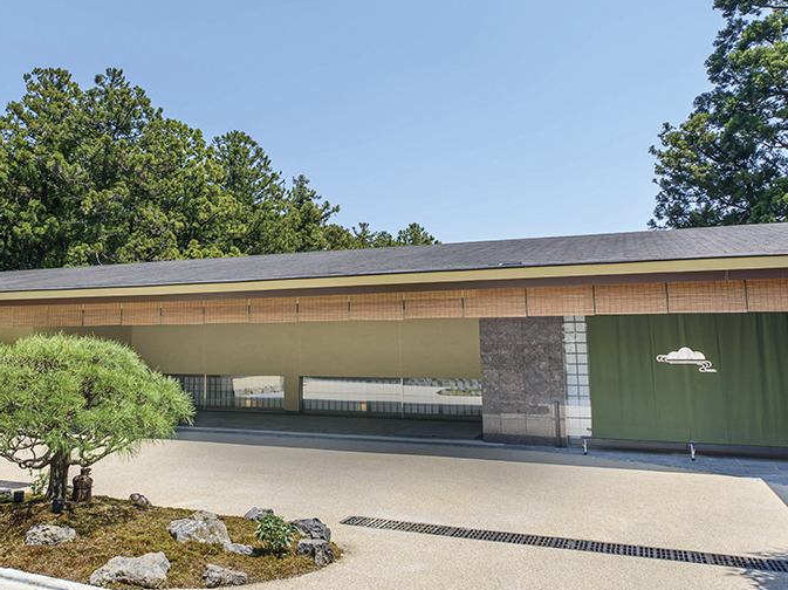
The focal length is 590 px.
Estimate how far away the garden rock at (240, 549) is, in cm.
596.5
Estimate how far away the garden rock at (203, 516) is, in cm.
697.3
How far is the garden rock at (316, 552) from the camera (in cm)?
584.4
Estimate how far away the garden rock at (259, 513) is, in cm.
715.2
